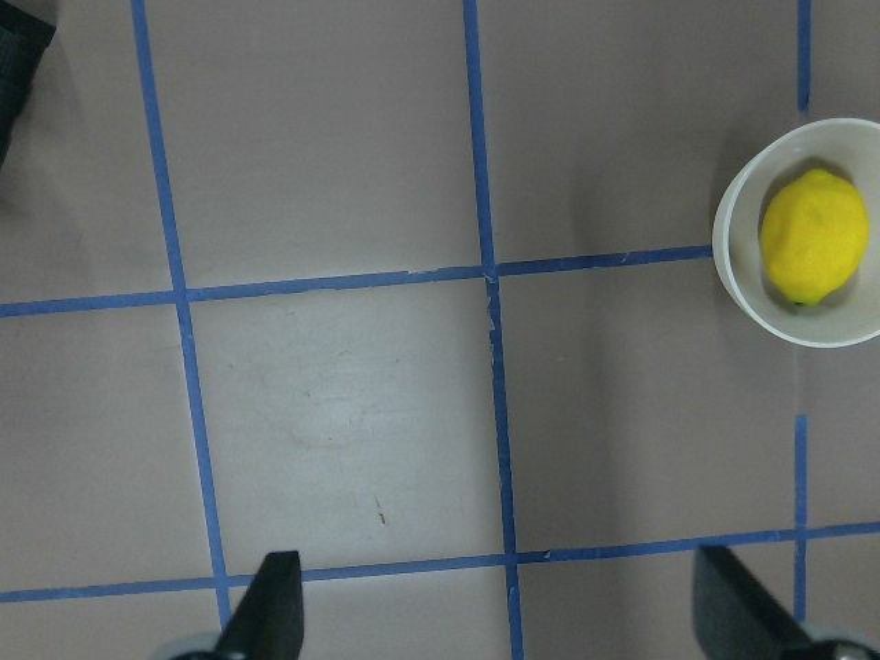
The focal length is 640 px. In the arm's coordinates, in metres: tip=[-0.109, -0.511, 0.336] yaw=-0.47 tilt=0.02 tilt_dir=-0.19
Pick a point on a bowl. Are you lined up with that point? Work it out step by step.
Bowl: at (839, 145)
Where the gripper would land: (456, 358)
Offset right in the image ≈ 0.267 m
Offset up in the image ≈ 0.149 m
Image right, in the arm's axes = (cos(yaw), sin(yaw)) = (cos(-0.47), sin(-0.47)) = (0.892, -0.453)
Image up, in the arm's axes = (-sin(yaw), cos(yaw)) = (0.453, 0.892)
Move = offset right × image right + offset up × image up = 0.267 × (0.892, -0.453) + 0.149 × (0.453, 0.892) = (0.306, 0.012) m
New position = tip + move = (-0.109, -0.511) + (0.306, 0.012) = (0.197, -0.499) m
Distance to move = √(0.306² + 0.012²) = 0.306 m
Lined up (within 0.02 m)? 0.306 ≥ 0.02, so no
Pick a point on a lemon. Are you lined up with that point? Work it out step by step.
Lemon: at (814, 233)
Where the gripper would land: (456, 358)
Offset right in the image ≈ 0.242 m
Offset up in the image ≈ 0.088 m
Image right, in the arm's axes = (cos(yaw), sin(yaw)) = (cos(-0.47), sin(-0.47)) = (0.892, -0.453)
Image up, in the arm's axes = (-sin(yaw), cos(yaw)) = (0.453, 0.892)
Move = offset right × image right + offset up × image up = 0.242 × (0.892, -0.453) + 0.088 × (0.453, 0.892) = (0.256, -0.031) m
New position = tip + move = (-0.109, -0.511) + (0.256, -0.031) = (0.147, -0.542) m
Distance to move = √(0.256² + (-0.031)²) = 0.258 m
Lined up (within 0.02 m)? 0.258 ≥ 0.02, so no
